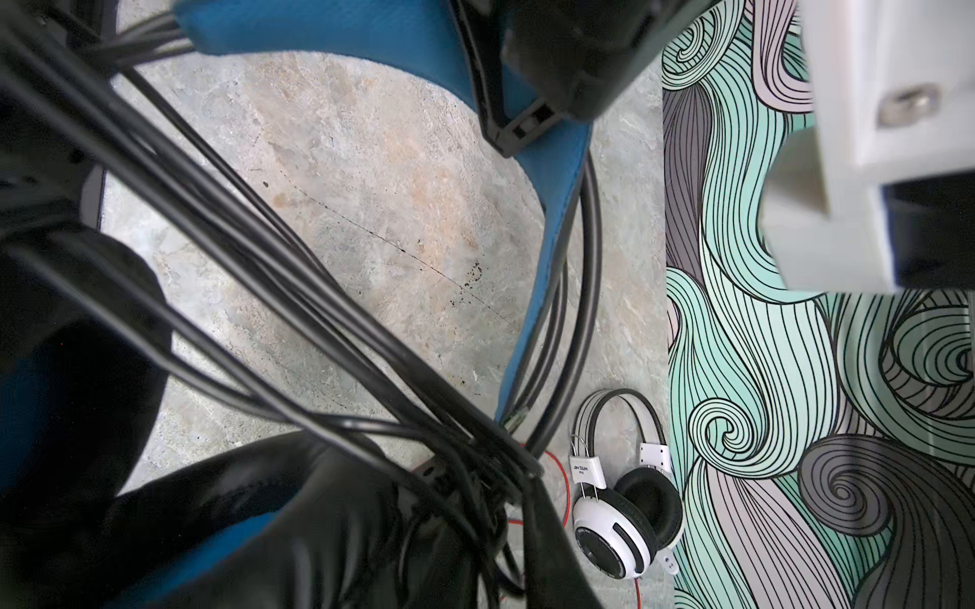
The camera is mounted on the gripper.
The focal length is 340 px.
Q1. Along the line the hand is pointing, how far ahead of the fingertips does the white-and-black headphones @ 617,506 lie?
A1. 19.9 cm.

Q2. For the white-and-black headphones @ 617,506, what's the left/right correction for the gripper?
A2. 14.2 cm to the right.

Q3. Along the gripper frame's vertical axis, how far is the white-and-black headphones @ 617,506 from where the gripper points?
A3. 30.5 cm down.

